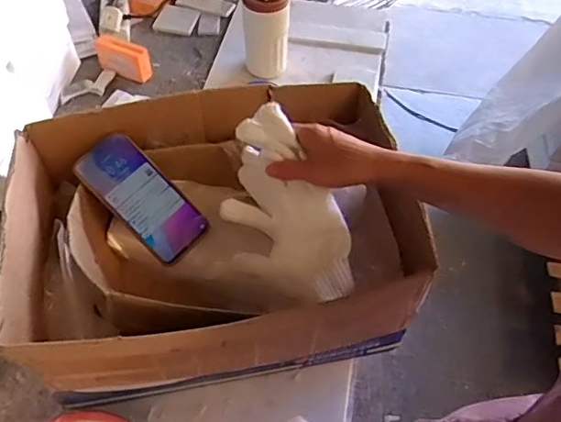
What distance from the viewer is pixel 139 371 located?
525mm

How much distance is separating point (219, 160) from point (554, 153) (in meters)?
1.137

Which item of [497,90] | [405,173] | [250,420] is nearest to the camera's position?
[405,173]

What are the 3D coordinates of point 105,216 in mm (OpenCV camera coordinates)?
(-212, 7, 638)

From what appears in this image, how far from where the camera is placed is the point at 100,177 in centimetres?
61.6

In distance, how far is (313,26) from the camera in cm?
100.1

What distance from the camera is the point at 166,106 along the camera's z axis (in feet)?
2.061

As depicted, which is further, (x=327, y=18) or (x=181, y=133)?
(x=327, y=18)

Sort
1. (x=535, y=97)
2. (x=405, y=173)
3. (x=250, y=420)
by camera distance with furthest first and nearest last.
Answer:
(x=535, y=97), (x=250, y=420), (x=405, y=173)

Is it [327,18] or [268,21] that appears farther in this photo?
[327,18]

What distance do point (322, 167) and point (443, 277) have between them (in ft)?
3.735

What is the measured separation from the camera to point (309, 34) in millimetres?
992

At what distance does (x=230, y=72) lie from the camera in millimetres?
959

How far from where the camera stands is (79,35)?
3.135 feet

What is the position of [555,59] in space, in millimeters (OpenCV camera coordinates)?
(733, -405, 1405)

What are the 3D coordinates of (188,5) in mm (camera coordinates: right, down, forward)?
(-184, -412, 1053)

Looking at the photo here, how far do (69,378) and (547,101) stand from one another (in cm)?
129.4

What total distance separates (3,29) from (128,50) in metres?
0.211

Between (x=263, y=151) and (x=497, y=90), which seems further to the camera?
(x=497, y=90)

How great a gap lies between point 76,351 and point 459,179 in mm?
374

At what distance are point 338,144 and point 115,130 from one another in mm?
288

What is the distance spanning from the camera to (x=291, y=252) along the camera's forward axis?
0.573 meters
